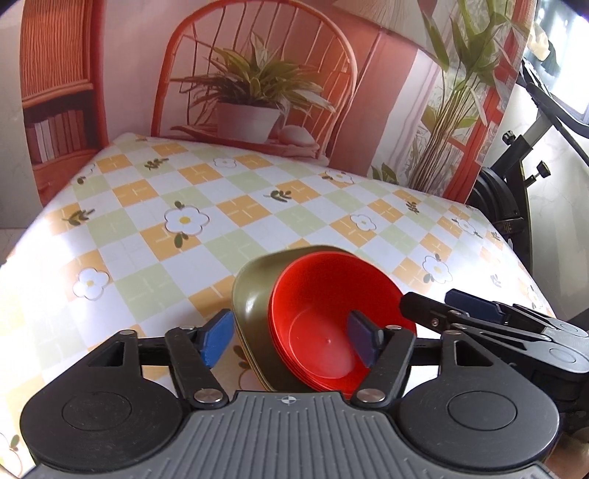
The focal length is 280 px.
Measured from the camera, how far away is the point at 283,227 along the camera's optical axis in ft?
1.201

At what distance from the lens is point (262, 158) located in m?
0.502

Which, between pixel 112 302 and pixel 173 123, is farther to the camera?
pixel 173 123

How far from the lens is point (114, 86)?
1.332 ft

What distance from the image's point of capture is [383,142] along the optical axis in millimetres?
641

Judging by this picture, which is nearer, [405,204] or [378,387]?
[378,387]

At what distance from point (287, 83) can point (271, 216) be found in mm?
329

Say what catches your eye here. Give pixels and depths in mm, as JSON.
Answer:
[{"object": "exercise bike", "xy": [515, 199], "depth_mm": 674}, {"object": "red bowls", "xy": [324, 316], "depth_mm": 211}, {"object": "worktop", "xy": [154, 235], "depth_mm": 298}]

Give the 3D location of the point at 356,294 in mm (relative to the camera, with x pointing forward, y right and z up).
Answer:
(216, 54, -37)

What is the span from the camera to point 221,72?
459mm

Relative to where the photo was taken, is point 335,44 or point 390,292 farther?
point 335,44

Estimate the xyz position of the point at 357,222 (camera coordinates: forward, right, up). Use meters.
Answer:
(0.420, 0.107, 0.041)

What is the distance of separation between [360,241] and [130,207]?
12.74 inches

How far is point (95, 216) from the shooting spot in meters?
0.292

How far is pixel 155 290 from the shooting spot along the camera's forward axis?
0.248 meters

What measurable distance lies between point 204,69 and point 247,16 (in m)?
0.139

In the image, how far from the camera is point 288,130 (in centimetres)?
59.5

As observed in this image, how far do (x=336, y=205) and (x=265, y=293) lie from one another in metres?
0.258
